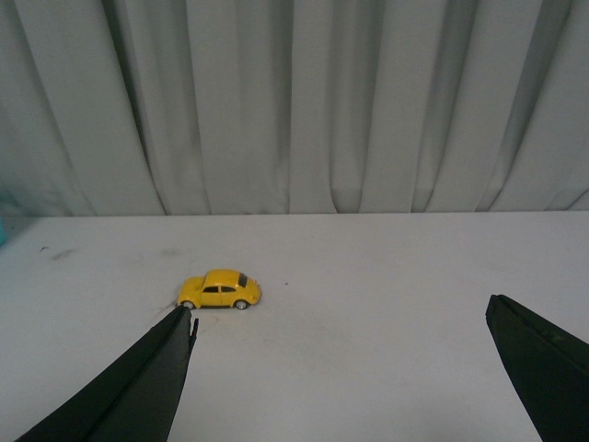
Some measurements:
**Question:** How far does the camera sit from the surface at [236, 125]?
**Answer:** about 56.6 centimeters

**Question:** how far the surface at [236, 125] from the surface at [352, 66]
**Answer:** about 19.4 centimeters

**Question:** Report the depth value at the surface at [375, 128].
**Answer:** about 57.4 centimeters

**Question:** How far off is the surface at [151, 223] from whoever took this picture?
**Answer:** about 68.4 centimeters

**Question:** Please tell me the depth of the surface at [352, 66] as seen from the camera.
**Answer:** about 53.9 centimeters

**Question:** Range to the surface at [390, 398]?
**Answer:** about 36.7 centimeters

